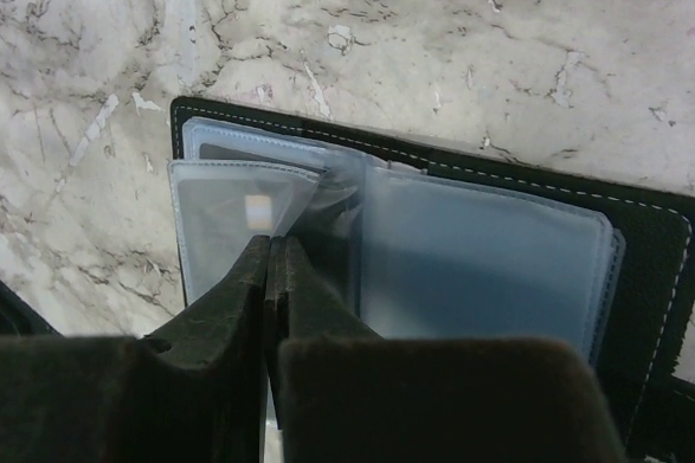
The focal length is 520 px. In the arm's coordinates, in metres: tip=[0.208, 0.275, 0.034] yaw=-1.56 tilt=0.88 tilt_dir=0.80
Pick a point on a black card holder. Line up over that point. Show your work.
Black card holder: pixel (665, 220)
Spot straight below the gripper: (319, 225)
Error right in the picture ≈ 0.088 m
Error up in the picture ≈ 0.023 m
Picture right, in the arm's axes = (cos(yaw), sin(yaw)) = (cos(-1.56), sin(-1.56)) = (0.011, -1.000)
Picture up, in the arm's axes = (-sin(yaw), cos(yaw)) = (1.000, 0.011)
Move = error right × picture right + error up × picture up = 0.088 × (0.011, -1.000) + 0.023 × (1.000, 0.011) = (0.024, -0.088) m
New position = tip + move = (0.208, 0.275) + (0.024, -0.088) = (0.232, 0.187) m
Length of the move = √(0.024² + (-0.088)²) = 0.091 m
Already lined up (within 0.02 m)? 0.091 ≥ 0.02, so no
